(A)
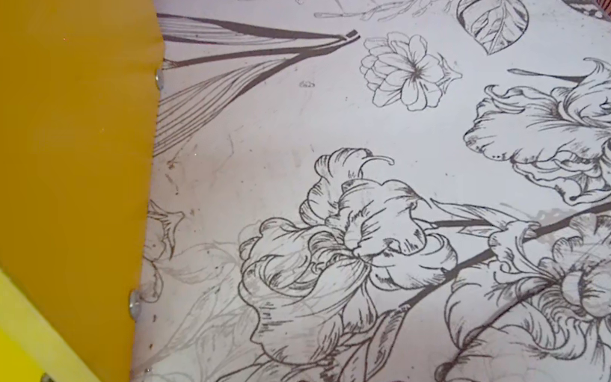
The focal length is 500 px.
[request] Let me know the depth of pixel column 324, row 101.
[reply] Around 27.2 centimetres
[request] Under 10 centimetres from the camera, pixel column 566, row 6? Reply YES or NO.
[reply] NO
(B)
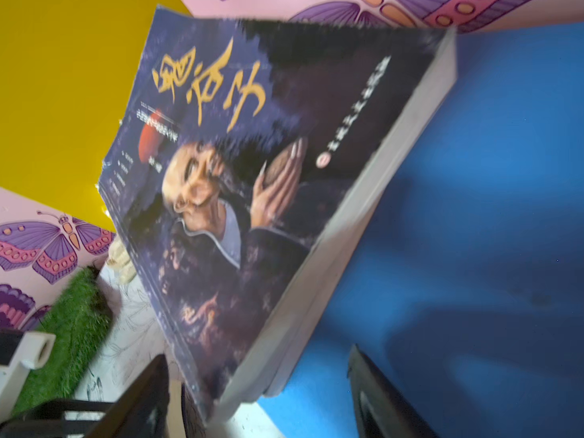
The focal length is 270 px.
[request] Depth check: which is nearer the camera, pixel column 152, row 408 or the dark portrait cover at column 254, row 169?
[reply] Pixel column 152, row 408
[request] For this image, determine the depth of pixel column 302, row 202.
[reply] Around 9.4 centimetres
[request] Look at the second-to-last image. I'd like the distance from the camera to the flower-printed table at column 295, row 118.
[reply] Around 26.4 centimetres
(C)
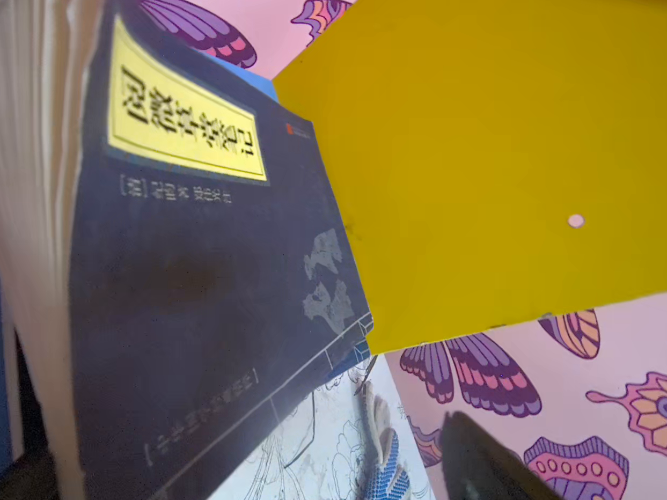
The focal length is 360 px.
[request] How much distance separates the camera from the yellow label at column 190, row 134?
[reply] Around 12.4 centimetres
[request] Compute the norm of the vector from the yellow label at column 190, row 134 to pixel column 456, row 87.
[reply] Around 14.9 centimetres
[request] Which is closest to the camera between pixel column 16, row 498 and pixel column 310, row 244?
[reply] Pixel column 16, row 498
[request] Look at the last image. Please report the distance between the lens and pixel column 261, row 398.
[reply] Around 12.5 centimetres
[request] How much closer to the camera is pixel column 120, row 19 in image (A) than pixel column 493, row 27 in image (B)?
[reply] 5.8 centimetres
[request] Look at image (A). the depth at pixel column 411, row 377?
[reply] Around 18.3 centimetres
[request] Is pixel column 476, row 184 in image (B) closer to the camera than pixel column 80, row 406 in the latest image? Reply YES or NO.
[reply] NO
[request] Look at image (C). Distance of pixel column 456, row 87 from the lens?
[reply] Around 20.5 centimetres
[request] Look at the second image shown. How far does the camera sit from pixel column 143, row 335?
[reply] Around 39.0 centimetres
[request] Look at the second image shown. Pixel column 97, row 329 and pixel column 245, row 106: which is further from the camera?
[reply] Pixel column 97, row 329
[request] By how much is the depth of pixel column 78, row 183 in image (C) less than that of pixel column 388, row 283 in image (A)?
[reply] 12.7 centimetres
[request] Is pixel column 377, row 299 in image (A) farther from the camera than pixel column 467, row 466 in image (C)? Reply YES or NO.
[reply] YES
